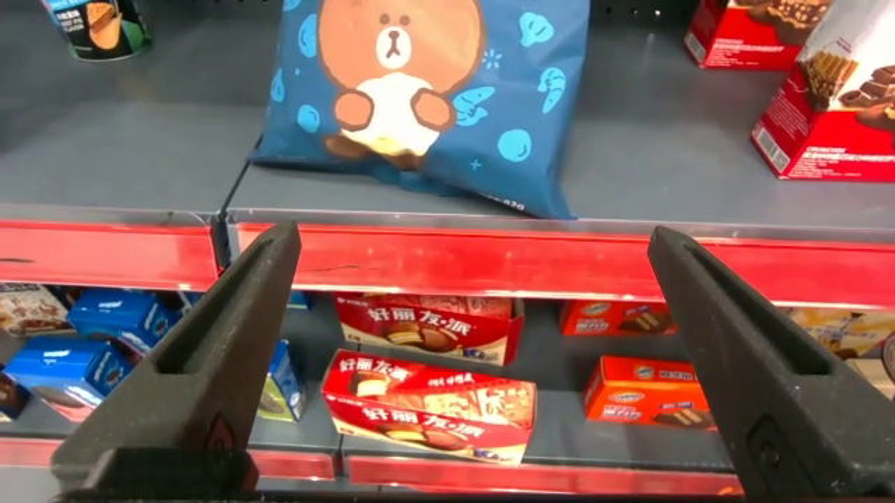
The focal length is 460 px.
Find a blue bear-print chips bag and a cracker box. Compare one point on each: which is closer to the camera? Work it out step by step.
Blue bear-print chips bag: pixel (424, 85), depth ~ 21.0 cm
Cracker box: pixel (445, 411), depth ~ 48.2 cm
Comparison: 21.0 < 48.2
Closer to the camera: blue bear-print chips bag
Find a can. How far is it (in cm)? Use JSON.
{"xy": [101, 25], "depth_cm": 36.5}
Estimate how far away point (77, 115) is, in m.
0.330
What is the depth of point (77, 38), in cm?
36.7
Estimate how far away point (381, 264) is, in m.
0.256
